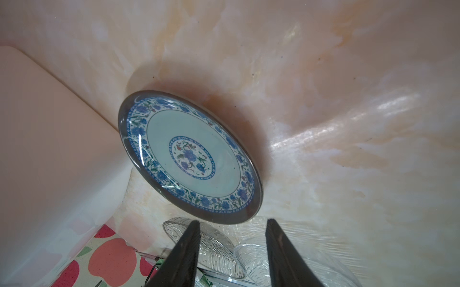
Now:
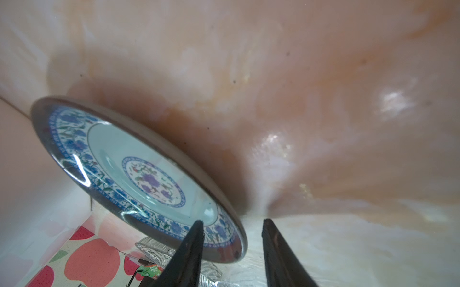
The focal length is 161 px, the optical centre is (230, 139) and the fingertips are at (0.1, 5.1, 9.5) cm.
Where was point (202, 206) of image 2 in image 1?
[228, 172]
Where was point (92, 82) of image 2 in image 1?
[160, 81]
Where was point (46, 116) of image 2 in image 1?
[129, 105]
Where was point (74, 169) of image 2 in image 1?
[133, 152]
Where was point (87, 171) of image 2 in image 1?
[142, 153]
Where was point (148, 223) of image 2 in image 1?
[183, 199]
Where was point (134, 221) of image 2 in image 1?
[171, 197]
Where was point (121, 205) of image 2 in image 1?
[162, 183]
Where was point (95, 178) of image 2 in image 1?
[146, 160]
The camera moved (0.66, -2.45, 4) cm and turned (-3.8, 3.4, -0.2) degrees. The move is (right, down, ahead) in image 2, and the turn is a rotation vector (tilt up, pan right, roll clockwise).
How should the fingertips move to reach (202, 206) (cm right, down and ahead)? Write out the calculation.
Same point in image 1: (228, 172)
Lens distortion: small
With the camera's turn undone = (228, 172) rotated by (3.8, -3.4, 0.2) degrees = (218, 161)
Parallax in y = 161 − 206 = -45 px
Pixels from centre = 161 − 139 = 22 px
Depth = (focal length × move down − pixels from centre × move ahead) ÷ parallax = (161 × (-2.45) − 22 × 4) ÷ (-45) = (-394.45 − 88) ÷ (-45) = -482.45 ÷ (-45) = 10.7 cm
Right of the camera ≈ -1.8 cm
Down from the camera ≈ 4.1 cm
Offset = (right, down, depth) − fingertips = (-1.8, 4.1, 10.7) − (0.1, 5.1, 9.5) = (-1.9, -1.0, 1.2) cm
Is that point where the fingertips would close? maybe
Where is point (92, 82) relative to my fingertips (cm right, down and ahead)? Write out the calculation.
Same point in image 1: (160, 81)
Lens distortion: small
With the camera's turn undone = (160, 81) rotated by (3.8, -3.4, 0.2) degrees = (146, 66)
Parallax in x = 146 − 92 = 54 px
Pixels from centre = 146 − 230 = -84 px
Depth = (focal length × move right − pixels from centre × move ahead) ÷ parallax = (161 × 0.66 − (-84) × 4) ÷ 54 = (106.26 − (-336)) ÷ 54 = 442.26 ÷ 54 = 8.2 cm
Right of the camera ≈ -7.0 cm
Down from the camera ≈ -2.7 cm
Offset = (right, down, depth) − fingertips = (-7.0, -2.7, 8.2) − (0.1, 5.1, 9.5) = (-7.1, -7.8, -1.3) cm
Is that point where the fingertips would close? no
